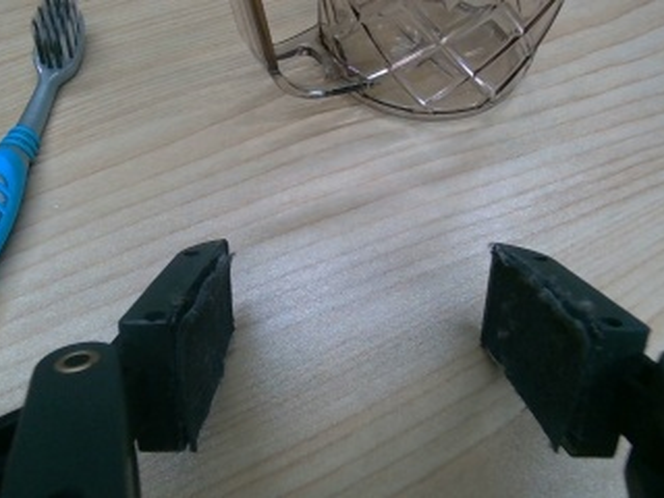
From where this photo was taken, how far away is the point at [384, 237]? Tell me briefly.
=> Approximately 12.1 cm.
From where this photo was taken, how far away is the point at [75, 299]? Tell me briefly.
=> Approximately 10.8 cm.
From where this photo was taken, how far away is the point at [472, 343]? Tell me briefly.
=> Approximately 10.7 cm.
From where this photo was taken, how far away is the point at [229, 181]? Tell me briefly.
=> Approximately 12.8 cm.
From where this photo was taken, how far away is the point at [75, 310]? Tell me briefly.
=> Approximately 10.7 cm.
From where this photo was taken, how far away is the point at [65, 330]? Tell me briefly.
=> Approximately 10.4 cm.
